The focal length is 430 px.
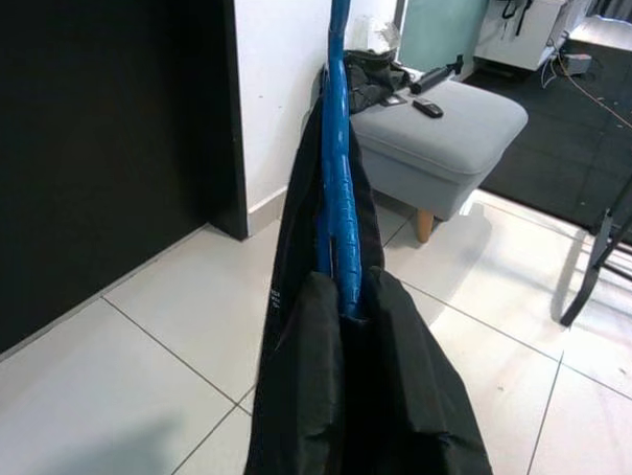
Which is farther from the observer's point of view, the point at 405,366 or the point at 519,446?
the point at 519,446

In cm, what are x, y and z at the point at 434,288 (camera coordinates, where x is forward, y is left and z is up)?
(115.0, -31.8, -13.6)

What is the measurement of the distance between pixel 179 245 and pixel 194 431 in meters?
0.517

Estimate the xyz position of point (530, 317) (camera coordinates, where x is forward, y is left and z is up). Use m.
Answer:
(1.104, -0.556, -0.207)

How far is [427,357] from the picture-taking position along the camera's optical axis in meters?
0.071

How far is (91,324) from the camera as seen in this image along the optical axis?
0.947 meters

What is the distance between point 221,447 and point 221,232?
1.967 feet

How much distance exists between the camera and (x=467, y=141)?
1.096 m

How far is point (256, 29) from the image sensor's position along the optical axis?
0.925 metres

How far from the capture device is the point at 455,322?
106.7cm

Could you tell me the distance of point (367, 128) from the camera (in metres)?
1.138

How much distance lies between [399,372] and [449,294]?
1134 mm

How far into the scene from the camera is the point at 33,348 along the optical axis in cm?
89.3

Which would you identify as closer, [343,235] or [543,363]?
[343,235]

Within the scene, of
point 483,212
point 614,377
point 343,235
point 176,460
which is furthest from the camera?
point 483,212

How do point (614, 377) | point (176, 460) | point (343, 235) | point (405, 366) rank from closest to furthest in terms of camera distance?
point (405, 366), point (343, 235), point (176, 460), point (614, 377)

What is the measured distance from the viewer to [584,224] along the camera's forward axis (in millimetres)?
1435

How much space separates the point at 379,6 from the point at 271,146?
0.582 m

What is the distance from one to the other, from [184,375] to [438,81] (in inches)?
45.34

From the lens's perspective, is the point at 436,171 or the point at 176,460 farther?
the point at 436,171

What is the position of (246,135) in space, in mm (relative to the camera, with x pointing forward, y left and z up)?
(1046, 175, 253)

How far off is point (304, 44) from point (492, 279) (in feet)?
2.688

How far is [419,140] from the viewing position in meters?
1.084
